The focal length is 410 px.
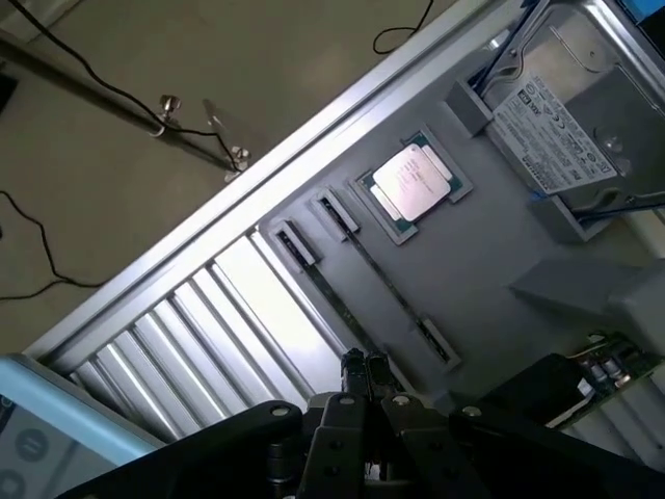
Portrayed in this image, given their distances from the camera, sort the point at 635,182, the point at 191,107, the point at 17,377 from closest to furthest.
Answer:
the point at 635,182
the point at 17,377
the point at 191,107

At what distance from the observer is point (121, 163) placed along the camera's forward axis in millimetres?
1217

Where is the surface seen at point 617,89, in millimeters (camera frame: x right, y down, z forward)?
(107, -62, 152)

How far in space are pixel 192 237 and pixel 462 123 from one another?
0.696 feet

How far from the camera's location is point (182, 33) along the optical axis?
117.8 centimetres

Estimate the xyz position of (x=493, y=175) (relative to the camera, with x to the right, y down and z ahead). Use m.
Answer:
(0.112, -0.055, 0.282)

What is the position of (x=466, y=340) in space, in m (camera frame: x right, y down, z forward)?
(0.093, 0.060, 0.284)

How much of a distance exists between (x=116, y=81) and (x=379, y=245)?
123.2 cm

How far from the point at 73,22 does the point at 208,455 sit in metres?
1.539

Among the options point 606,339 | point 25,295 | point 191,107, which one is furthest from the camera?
point 25,295

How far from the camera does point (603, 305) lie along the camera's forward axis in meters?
0.166

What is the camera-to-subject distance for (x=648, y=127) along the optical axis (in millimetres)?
151

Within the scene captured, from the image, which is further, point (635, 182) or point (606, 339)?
point (606, 339)

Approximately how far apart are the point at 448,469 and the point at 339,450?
0.85 inches

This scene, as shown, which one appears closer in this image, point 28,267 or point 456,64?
point 456,64

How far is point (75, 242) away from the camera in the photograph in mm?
1236

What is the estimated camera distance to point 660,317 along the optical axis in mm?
145

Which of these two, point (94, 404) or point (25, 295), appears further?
point (25, 295)

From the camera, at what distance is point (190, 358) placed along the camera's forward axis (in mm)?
310

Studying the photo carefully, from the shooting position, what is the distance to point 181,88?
3.860ft

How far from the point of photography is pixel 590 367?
0.720 ft

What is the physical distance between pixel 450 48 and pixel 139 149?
3.748 feet

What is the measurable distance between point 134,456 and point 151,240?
1.045m
